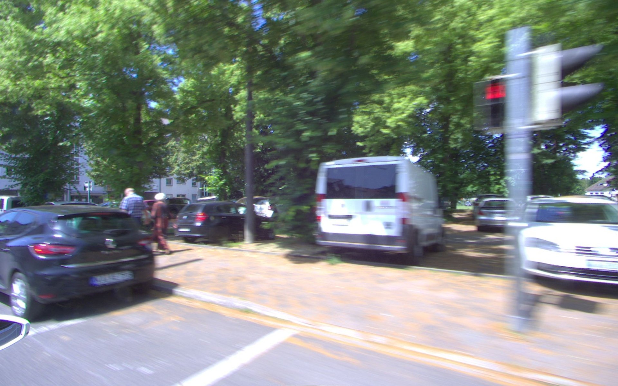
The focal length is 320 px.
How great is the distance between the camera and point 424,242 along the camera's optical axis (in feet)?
24.6

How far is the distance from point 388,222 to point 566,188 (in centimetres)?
3083

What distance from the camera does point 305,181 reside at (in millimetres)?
8549

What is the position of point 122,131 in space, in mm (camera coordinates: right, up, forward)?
(-7106, 2453, 11988)

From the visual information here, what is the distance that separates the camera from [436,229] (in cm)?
849

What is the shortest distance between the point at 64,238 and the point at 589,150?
128 feet

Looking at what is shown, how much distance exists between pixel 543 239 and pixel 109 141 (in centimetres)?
1446

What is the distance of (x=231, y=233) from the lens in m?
11.0

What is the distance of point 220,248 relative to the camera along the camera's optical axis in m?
9.01

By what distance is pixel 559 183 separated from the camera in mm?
31049

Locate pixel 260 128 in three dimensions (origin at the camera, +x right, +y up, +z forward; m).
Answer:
(-1.47, 2.05, 9.56)

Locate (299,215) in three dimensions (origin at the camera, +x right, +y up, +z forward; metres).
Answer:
(-0.27, -0.43, 8.63)

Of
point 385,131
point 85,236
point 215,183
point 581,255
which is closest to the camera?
point 85,236

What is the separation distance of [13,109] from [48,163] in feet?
9.72

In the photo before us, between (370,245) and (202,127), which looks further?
(202,127)

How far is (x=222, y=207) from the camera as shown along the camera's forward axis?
1099cm

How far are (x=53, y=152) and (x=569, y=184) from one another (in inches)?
1502

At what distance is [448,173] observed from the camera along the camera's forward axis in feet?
54.2

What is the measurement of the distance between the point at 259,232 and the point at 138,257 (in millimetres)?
7352

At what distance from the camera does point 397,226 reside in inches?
243

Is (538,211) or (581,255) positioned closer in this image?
(581,255)

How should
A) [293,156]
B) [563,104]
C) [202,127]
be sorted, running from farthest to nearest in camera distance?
1. [202,127]
2. [293,156]
3. [563,104]

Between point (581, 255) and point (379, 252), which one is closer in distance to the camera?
point (581, 255)
